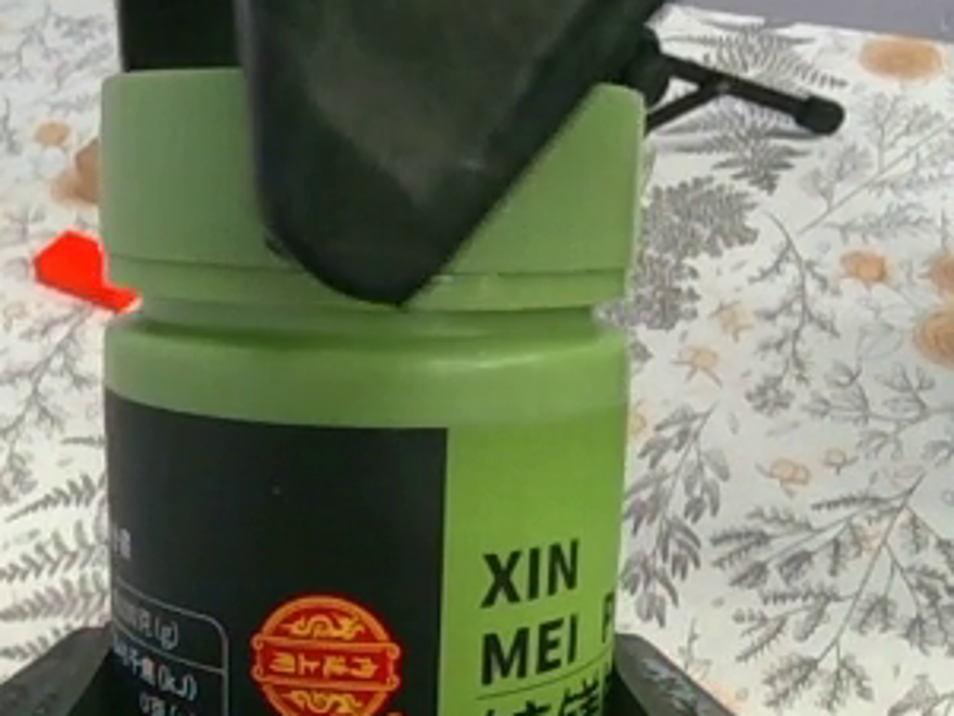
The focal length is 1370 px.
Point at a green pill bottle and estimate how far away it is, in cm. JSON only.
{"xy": [366, 454], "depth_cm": 10.8}
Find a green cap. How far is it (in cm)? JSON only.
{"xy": [543, 258], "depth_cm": 10.9}
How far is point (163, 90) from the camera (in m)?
0.108
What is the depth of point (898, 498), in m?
0.489
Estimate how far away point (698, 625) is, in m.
0.459
